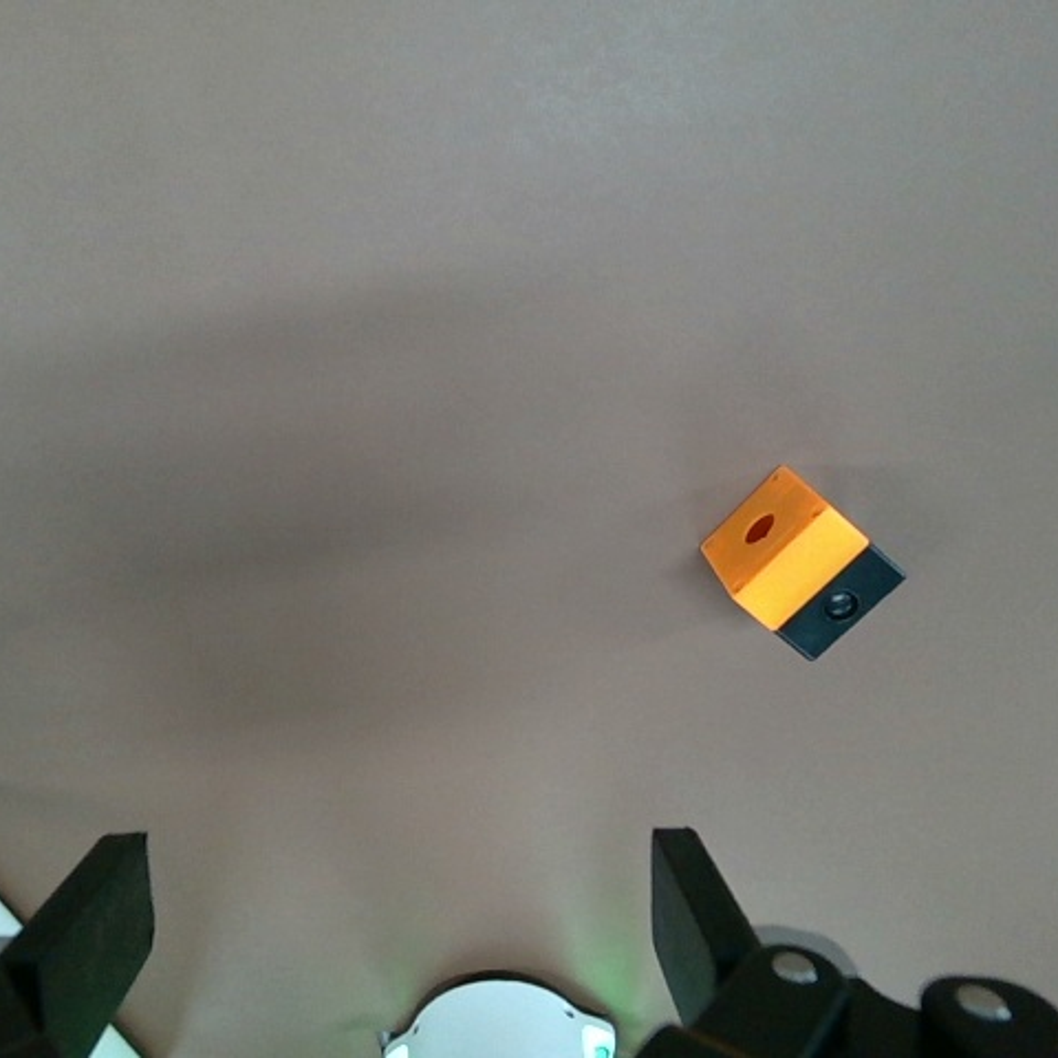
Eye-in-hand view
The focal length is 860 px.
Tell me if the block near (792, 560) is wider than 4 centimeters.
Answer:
Yes
